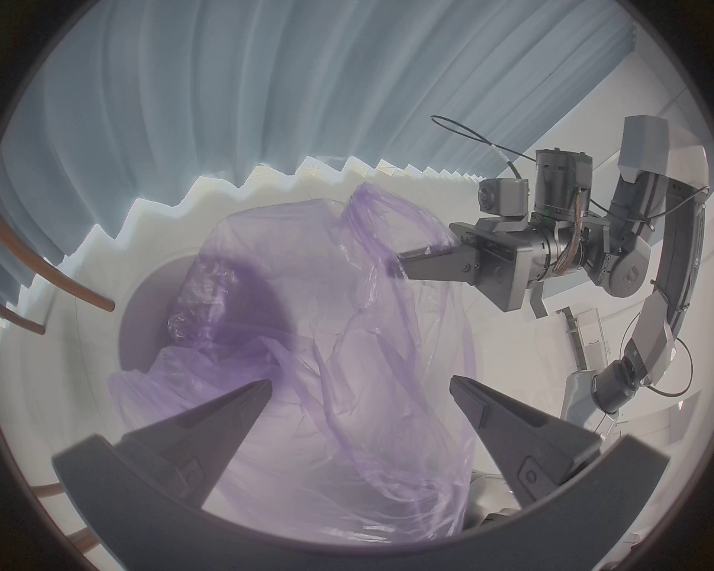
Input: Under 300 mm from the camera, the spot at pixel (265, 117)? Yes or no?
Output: no
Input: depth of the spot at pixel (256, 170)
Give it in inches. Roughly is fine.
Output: ~22 in
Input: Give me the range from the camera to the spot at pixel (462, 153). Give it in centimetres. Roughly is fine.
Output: ~97 cm
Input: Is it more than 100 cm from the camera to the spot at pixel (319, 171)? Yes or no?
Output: no
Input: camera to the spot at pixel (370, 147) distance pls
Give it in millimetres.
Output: ~694 mm
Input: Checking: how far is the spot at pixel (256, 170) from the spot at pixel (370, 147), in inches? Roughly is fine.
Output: ~18 in
